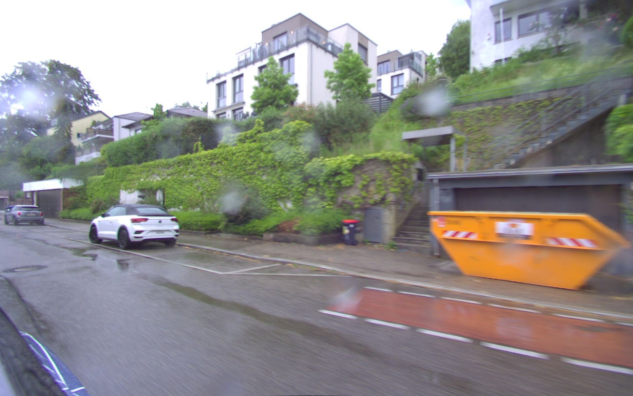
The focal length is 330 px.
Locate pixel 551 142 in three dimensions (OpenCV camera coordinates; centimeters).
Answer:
(920, -202, 1262)

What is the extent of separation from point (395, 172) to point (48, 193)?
117 feet

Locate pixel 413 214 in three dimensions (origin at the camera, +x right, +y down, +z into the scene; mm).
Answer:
(3786, 627, 12190)

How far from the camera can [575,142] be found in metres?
13.1

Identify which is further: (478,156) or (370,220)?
(478,156)

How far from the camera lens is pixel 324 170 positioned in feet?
42.4

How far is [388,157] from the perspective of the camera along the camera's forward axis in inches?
438

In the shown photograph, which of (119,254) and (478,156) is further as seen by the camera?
(478,156)

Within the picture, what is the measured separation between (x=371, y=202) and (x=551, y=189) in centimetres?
513

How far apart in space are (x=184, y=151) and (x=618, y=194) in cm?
1983

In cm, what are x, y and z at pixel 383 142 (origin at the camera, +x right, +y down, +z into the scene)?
(268, -199, 1232)

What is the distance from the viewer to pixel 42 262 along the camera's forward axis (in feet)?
27.4

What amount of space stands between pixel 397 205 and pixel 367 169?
1.71 metres

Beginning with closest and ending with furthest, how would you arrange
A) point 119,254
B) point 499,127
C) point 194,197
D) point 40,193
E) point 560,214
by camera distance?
point 560,214, point 119,254, point 499,127, point 194,197, point 40,193

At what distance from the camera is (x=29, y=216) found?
23.5m

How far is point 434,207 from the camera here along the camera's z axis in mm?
11993

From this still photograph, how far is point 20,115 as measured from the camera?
6495cm

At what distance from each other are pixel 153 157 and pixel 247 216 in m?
13.3

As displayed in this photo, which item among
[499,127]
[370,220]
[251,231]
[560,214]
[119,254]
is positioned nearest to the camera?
[560,214]

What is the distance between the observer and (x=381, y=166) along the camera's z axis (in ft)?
37.8

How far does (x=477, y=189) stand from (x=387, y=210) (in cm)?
288

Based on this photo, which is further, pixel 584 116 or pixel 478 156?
pixel 478 156

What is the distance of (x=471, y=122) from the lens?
1554 centimetres
